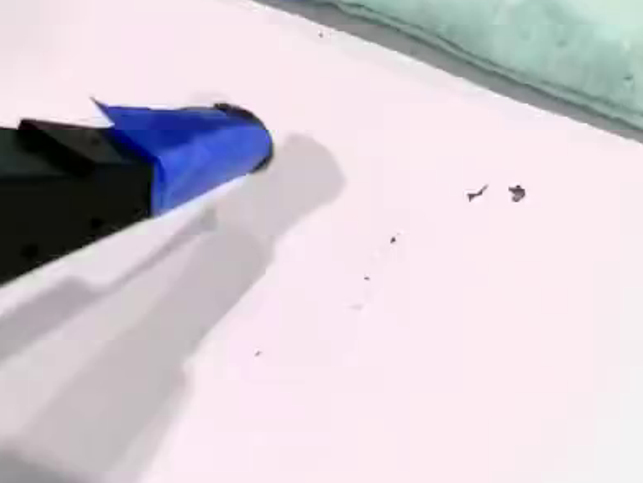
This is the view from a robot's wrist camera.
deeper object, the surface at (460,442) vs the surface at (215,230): the surface at (215,230)
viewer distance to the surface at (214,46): 19 cm
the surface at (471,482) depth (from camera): 13 cm
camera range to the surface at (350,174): 16 cm
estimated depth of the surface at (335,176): 16 cm
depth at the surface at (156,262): 16 cm
